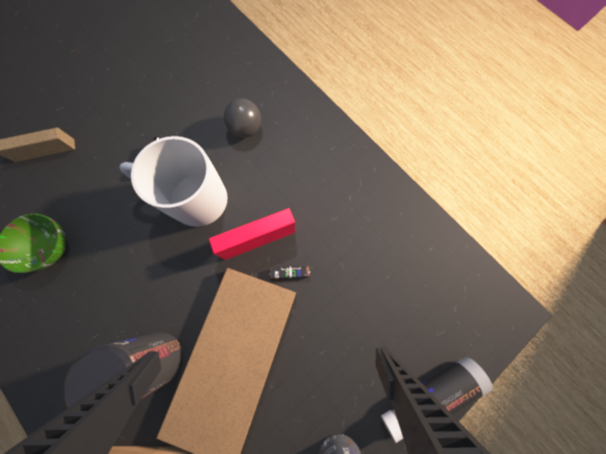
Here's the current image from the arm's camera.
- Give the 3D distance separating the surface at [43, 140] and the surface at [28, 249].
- 16.0 cm
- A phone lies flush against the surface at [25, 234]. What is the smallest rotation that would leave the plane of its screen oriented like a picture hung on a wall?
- 37°
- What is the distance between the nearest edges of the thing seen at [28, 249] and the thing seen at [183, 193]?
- 11.8 cm
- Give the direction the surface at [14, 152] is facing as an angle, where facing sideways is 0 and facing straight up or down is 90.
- 0°
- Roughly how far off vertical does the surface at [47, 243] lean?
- 90°
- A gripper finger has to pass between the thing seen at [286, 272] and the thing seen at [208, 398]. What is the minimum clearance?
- 0.6 cm
